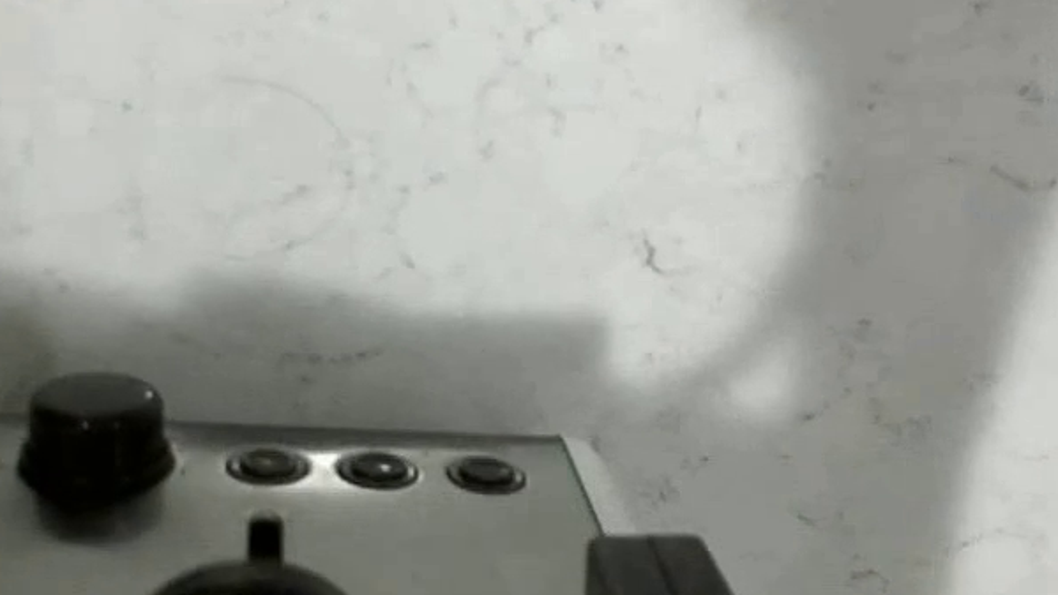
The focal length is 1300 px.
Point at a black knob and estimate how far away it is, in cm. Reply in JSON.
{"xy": [94, 456], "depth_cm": 24.0}
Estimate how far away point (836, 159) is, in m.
0.288
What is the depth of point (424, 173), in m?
0.281
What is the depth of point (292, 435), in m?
0.270
